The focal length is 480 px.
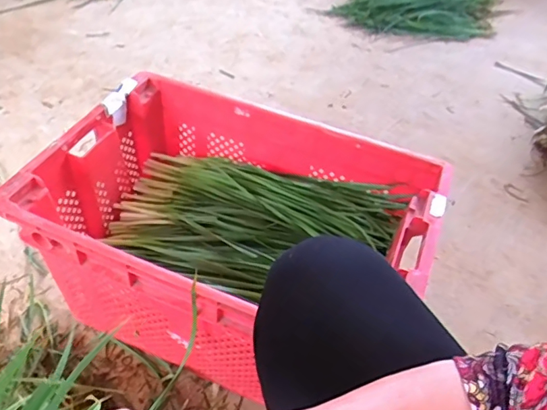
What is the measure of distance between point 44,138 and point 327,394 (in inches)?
44.98

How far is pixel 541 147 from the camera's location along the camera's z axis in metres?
1.43

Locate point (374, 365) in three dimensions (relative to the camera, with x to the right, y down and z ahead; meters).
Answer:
(0.096, 0.152, 0.458)

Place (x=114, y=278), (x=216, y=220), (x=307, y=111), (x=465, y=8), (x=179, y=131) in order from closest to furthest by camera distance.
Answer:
1. (x=114, y=278)
2. (x=216, y=220)
3. (x=179, y=131)
4. (x=307, y=111)
5. (x=465, y=8)

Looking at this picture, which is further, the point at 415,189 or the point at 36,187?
the point at 415,189

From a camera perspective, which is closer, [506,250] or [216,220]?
[216,220]

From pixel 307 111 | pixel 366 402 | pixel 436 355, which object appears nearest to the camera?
pixel 366 402

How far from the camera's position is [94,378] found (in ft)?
2.71

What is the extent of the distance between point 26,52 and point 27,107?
0.36 meters

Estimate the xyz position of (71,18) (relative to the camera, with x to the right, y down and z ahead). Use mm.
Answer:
(-761, -703, 1824)

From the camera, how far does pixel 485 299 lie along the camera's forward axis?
1047 mm

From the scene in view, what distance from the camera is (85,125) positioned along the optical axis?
33.46 inches

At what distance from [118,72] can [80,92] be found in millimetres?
157

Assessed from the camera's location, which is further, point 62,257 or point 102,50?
point 102,50

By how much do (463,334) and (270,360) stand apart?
664mm

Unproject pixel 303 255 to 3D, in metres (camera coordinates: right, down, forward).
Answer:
(0.027, 0.047, 0.449)

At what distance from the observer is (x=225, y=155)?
1.02 m

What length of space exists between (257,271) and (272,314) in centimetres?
31.1

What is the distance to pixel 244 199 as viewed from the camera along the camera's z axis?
897 mm

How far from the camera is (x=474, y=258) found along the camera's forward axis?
1117mm

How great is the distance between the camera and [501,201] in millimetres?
1278

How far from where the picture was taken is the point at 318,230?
0.85 meters

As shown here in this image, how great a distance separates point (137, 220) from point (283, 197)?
28.0 centimetres
